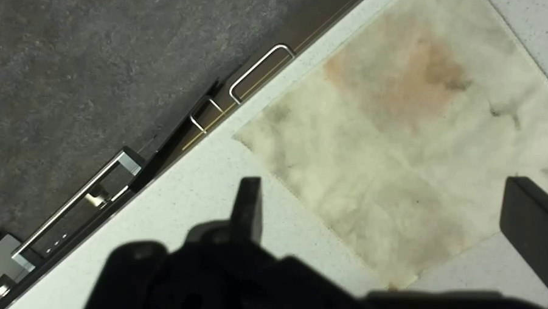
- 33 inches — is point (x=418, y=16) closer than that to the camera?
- yes
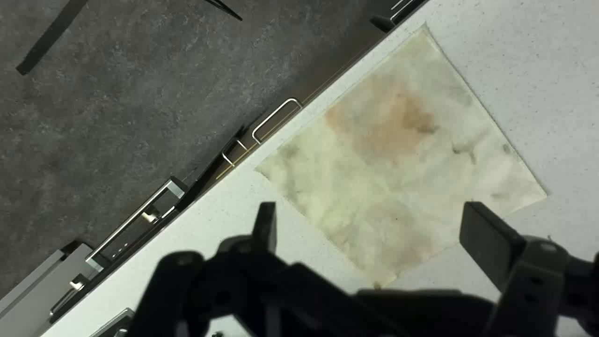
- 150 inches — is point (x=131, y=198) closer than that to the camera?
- yes
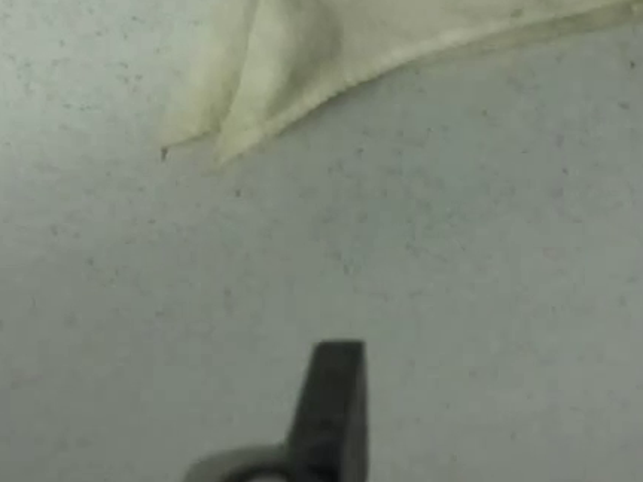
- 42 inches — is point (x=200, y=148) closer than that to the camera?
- yes
